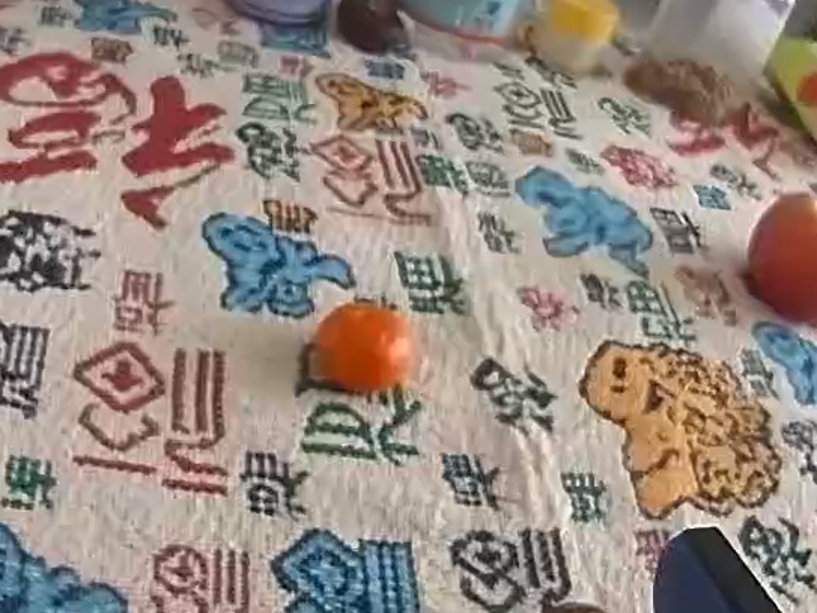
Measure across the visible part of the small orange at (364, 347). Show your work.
Real size ≈ 3.5 cm
Endpoints: (313, 347), (414, 347)
Size in the image = 414 - 313 = 101 px
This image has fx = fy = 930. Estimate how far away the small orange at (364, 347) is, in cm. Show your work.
Distance from the camera = focal length × real size / size in the image = 930 × 3.5 / 101 = 32.2 cm
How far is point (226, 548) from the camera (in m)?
0.269
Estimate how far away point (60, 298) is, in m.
0.329
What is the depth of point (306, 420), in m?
0.314
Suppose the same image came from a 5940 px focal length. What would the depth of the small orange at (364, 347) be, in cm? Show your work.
Distance from the camera = focal length × real size / size in the image = 5940 × 3.5 / 101 = 205.8 cm
